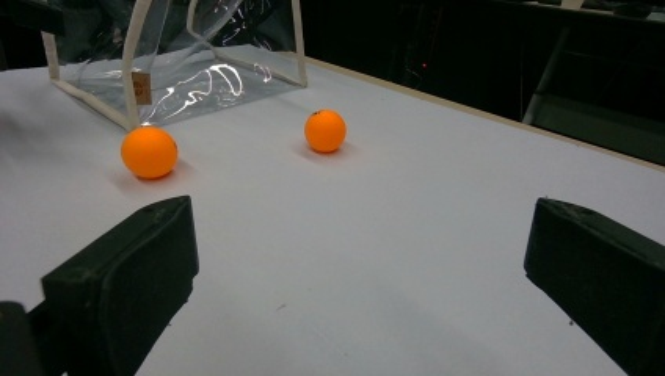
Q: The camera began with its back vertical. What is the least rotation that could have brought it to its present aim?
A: 34°
